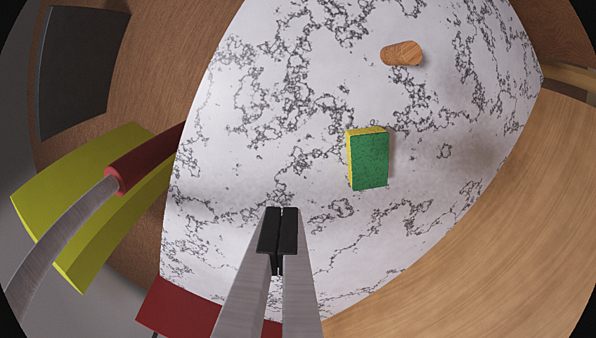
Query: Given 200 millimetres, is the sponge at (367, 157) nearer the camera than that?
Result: no
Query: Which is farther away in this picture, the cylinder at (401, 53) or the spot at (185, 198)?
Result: the spot at (185, 198)
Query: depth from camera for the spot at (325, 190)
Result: about 368 millimetres
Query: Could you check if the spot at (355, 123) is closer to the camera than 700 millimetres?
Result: yes
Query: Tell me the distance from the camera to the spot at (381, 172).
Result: about 305 millimetres
